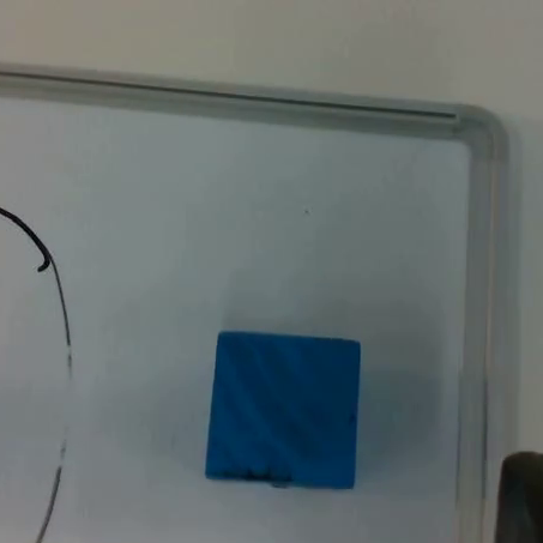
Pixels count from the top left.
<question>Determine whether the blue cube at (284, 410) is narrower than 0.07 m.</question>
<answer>yep</answer>
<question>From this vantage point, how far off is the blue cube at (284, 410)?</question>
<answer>241 mm</answer>
